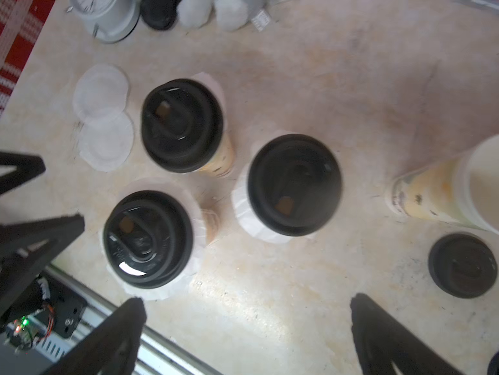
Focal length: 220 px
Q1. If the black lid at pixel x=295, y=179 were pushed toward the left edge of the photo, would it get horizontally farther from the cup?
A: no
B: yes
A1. B

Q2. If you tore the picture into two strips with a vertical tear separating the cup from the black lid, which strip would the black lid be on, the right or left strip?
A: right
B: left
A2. B

